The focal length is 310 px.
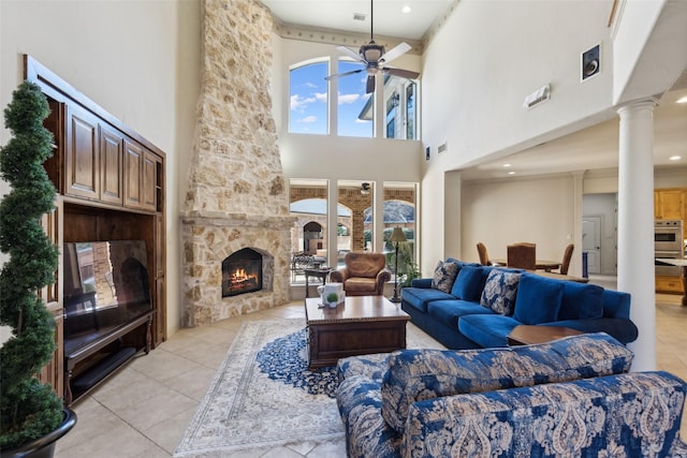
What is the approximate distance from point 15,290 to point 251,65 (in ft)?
16.5

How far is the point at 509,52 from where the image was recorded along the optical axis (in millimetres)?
4094

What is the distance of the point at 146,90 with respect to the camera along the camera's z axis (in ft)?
11.5

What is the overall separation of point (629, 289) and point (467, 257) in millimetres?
4920

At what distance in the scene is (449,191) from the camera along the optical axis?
19.3ft

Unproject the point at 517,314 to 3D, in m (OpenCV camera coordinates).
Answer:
(1.79, 0.88, 3.19)

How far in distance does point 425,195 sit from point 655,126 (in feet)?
11.9

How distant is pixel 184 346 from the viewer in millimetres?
3619

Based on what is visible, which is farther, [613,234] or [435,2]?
[613,234]

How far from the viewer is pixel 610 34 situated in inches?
108

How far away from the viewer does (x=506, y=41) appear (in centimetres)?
415

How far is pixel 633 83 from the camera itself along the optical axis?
7.72 ft

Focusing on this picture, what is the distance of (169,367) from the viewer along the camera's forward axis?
3.08m

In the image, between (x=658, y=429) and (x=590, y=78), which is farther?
(x=590, y=78)

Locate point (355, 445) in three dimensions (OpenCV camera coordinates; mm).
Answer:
(50, 884, 1269)

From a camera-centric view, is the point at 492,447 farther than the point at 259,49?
No

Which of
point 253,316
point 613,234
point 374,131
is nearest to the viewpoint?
point 253,316

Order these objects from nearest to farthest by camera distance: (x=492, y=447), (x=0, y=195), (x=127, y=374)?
(x=492, y=447), (x=0, y=195), (x=127, y=374)

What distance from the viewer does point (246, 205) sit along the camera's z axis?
16.6ft

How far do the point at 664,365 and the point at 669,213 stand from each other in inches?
209

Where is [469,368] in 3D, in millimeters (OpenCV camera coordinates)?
(429, 475, 1059)

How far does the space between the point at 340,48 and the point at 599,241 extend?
9949 mm

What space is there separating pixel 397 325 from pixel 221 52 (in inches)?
185
